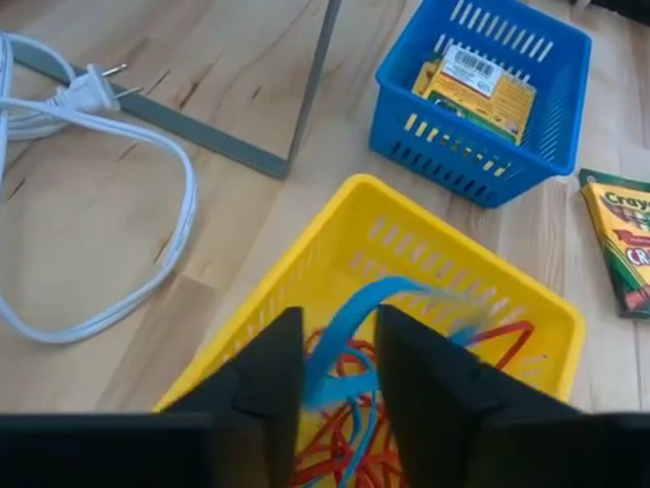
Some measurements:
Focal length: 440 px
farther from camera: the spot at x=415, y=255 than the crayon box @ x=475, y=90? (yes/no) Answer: No
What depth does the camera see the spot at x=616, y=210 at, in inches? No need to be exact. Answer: I'd say 12 inches.
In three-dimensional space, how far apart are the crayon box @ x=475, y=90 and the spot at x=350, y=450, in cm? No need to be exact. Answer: My estimate is 25 centimeters.
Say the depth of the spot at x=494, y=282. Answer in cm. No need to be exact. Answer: 19 centimeters.
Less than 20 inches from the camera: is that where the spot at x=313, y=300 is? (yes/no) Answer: Yes
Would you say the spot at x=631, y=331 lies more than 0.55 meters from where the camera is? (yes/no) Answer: No
